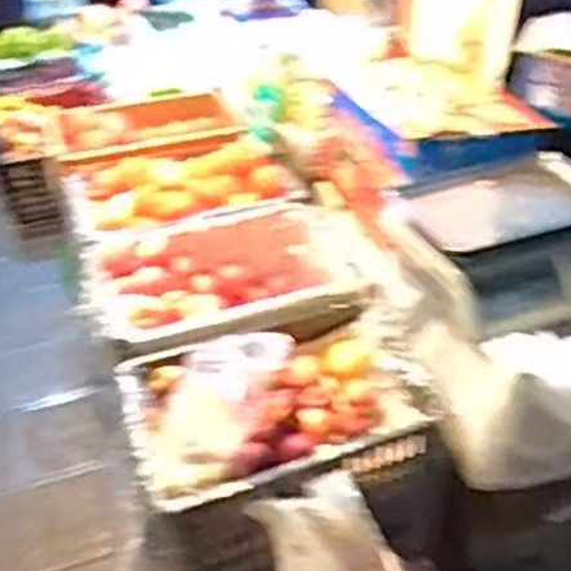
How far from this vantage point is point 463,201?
153.7cm

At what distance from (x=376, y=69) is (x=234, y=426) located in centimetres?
112.1

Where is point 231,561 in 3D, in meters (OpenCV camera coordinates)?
(-0.088, 0.453, 1.372)

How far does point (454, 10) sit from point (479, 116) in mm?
479

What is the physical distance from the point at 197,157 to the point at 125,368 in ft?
2.42

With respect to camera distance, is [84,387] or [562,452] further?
[84,387]

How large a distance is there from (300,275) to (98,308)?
0.56 meters

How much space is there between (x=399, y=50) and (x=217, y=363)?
3.661 ft

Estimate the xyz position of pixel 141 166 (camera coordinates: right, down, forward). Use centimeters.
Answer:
(-34.3, -28.0, 204.8)

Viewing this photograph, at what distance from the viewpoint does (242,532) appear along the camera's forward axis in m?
1.35

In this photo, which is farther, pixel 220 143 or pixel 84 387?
pixel 84 387

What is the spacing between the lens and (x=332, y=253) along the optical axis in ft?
5.95

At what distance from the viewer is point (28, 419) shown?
233.0 centimetres

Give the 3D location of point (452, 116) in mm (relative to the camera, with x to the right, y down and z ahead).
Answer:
(328, -329, 1721)

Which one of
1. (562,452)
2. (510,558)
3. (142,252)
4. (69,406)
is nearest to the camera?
(562,452)

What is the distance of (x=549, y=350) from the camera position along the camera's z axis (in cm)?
133.7

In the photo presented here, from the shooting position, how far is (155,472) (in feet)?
4.43

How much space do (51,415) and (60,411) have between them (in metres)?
0.03

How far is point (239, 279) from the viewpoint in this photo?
76.37 inches

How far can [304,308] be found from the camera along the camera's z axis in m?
1.61

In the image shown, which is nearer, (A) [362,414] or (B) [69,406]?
(A) [362,414]

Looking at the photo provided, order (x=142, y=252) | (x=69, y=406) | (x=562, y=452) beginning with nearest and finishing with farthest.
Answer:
1. (x=562, y=452)
2. (x=142, y=252)
3. (x=69, y=406)

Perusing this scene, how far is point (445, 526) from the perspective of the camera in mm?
1585
